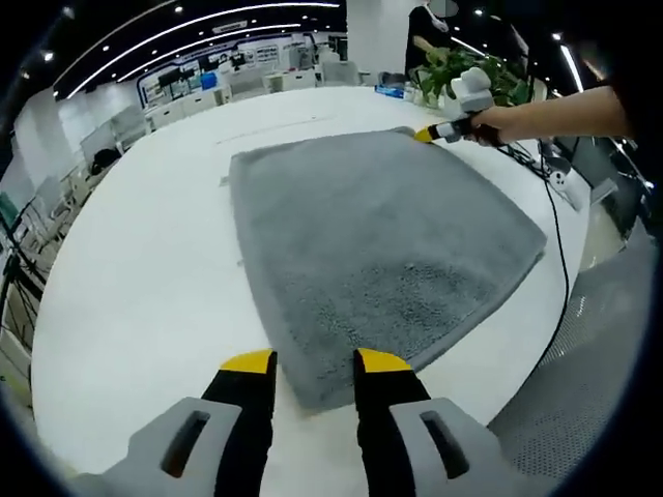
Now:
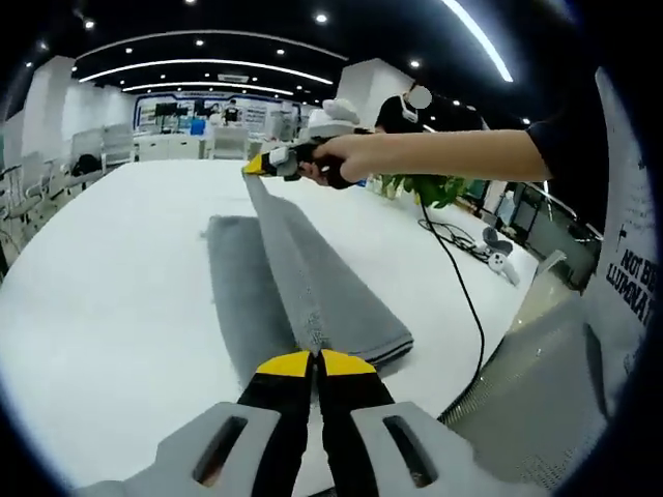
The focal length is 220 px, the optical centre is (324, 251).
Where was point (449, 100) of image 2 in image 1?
[471, 10]
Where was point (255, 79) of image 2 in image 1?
[254, 21]
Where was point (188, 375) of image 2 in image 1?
[220, 366]
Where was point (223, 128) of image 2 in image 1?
[235, 74]
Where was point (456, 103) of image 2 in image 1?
[478, 12]
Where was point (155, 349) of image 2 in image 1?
[181, 338]
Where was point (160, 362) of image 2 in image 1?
[187, 354]
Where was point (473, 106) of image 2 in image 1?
[497, 15]
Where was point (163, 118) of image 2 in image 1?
[170, 86]
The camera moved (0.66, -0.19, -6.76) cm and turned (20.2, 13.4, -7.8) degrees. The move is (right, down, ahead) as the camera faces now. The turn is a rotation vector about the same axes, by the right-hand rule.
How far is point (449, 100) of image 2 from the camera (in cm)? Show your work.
Same point in image 1: (471, 10)
Lens distortion: too large to triangulate
Estimated depth ≈ 310.1 cm
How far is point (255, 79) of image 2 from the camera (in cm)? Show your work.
Same point in image 1: (254, 21)
Lens distortion: too large to triangulate
Estimated depth ≈ 449.2 cm
